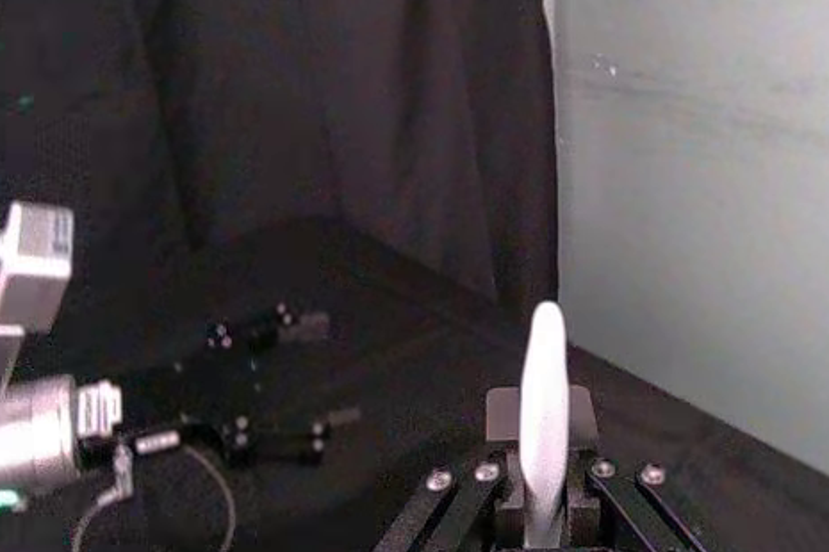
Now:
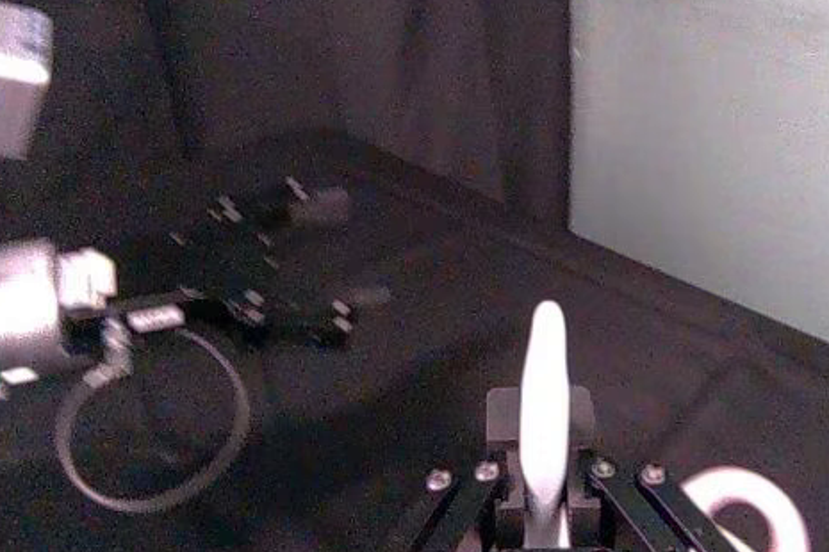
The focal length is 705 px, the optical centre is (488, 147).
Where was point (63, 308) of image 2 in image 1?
[77, 438]
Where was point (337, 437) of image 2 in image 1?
[318, 537]
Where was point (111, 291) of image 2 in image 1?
[118, 418]
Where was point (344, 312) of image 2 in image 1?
[320, 433]
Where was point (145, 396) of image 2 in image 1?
[146, 501]
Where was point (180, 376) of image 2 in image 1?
[181, 476]
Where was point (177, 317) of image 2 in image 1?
[174, 440]
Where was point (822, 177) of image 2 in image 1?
[786, 266]
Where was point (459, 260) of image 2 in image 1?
[438, 358]
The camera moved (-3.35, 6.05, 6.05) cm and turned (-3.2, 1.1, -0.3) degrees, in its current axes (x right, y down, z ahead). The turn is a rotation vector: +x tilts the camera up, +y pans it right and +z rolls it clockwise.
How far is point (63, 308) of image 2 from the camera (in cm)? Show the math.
Match in image 1: (77, 438)
Lens distortion: small
Corrected for the turn = (77, 438) rotated by (3.2, -1.1, 0.3) degrees = (66, 394)
Disparity in y = 394 - 308 = 86 px
Pixels from centre = 394 - 147 = 247 px
Depth = (focal length × move down - pixels from centre × move ahead) / disparity = (705 × 6.05 - 247 × 6.05) / 86 = (4265.25 - 1494.35) / 86 = 2770.9 / 86 = 32.2 cm
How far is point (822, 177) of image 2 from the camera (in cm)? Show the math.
Match in image 1: (786, 266)
Lens distortion: small
Corrected for the turn = (786, 266) rotated by (3.2, -1.1, 0.3) degrees = (767, 227)
Disparity in x = 767 - 822 = -55 px
Pixels from centre = 767 - 488 = 279 px
Depth = (focal length × move right - pixels from centre × move ahead) / disparity = (705 × (-3.35) - 279 × 6.05) / (-55) = (-2361.75 - 1687.95) / (-55) = -4049.7 / (-55) = 73.6 cm
